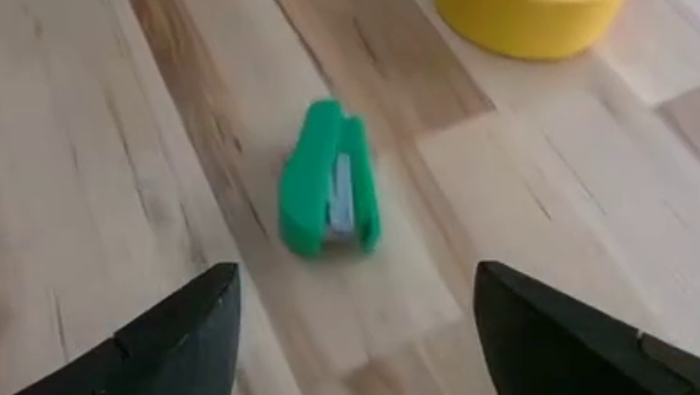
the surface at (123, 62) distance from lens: 17 cm
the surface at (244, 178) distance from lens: 16 cm
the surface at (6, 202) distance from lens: 15 cm
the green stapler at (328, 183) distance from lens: 14 cm
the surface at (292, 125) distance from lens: 17 cm
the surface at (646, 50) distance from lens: 19 cm
